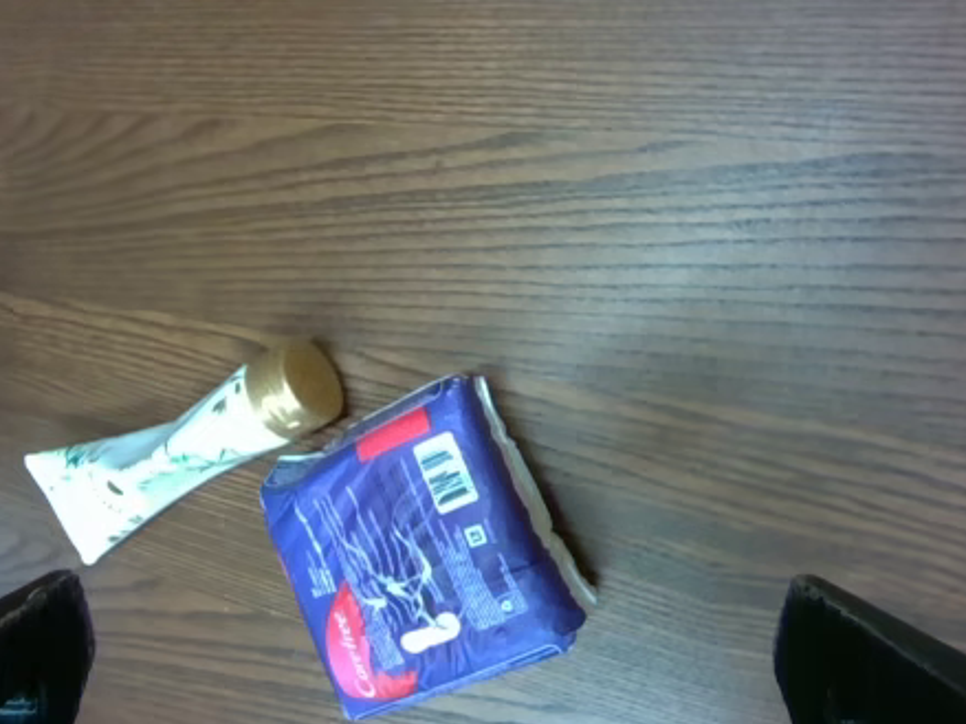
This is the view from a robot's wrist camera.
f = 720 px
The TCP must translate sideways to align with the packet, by 0.6 centimeters to the left.
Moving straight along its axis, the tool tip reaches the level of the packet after 18.1 centimeters.
